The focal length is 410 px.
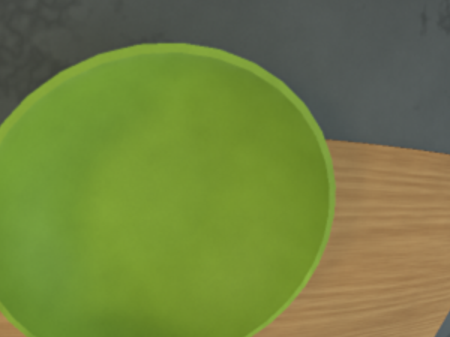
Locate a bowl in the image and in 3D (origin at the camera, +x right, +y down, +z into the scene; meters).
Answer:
(151, 207), at (-0.033, 0.018, 0.183)

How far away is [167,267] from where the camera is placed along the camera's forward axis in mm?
198

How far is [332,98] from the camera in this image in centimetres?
19.8

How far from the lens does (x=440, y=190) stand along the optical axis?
0.250 metres

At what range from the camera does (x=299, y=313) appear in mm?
251

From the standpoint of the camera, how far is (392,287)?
27.2 cm

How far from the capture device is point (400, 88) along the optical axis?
21.0 centimetres

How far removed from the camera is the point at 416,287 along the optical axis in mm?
284
